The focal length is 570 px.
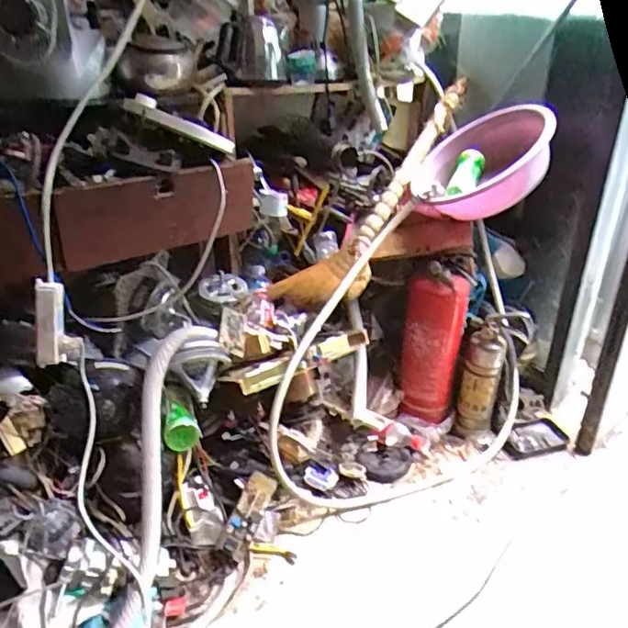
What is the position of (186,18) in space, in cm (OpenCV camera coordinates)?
(-30.1, -70.0, 134.3)

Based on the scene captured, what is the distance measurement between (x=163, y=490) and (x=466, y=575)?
0.625 meters

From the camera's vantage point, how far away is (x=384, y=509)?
127.1 cm

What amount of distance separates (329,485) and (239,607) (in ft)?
1.119

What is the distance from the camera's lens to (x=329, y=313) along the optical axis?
1.288 meters

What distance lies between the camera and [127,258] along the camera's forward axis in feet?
3.855

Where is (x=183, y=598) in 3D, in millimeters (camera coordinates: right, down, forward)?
(-243, 528, 1052)

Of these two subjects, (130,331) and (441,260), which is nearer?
(130,331)

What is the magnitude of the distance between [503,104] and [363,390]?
2.774 ft

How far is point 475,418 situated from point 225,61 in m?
1.067

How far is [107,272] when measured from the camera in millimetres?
1175

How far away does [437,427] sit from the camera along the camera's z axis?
1.468 m

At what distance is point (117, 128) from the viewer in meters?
1.031

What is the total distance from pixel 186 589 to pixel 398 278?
843mm

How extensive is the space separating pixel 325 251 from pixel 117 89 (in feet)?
2.048

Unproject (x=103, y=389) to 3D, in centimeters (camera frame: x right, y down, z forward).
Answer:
(-41.1, 14.8, 110.4)

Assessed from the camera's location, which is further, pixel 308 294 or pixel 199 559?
pixel 308 294

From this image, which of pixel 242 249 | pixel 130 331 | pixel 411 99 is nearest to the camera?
pixel 130 331

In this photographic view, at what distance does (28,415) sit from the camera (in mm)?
1075

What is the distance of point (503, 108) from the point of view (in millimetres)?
1448

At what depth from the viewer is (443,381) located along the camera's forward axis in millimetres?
1451

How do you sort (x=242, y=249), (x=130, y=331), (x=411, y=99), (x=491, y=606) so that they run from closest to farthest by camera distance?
1. (x=491, y=606)
2. (x=130, y=331)
3. (x=242, y=249)
4. (x=411, y=99)

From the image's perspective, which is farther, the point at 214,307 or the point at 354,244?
the point at 354,244
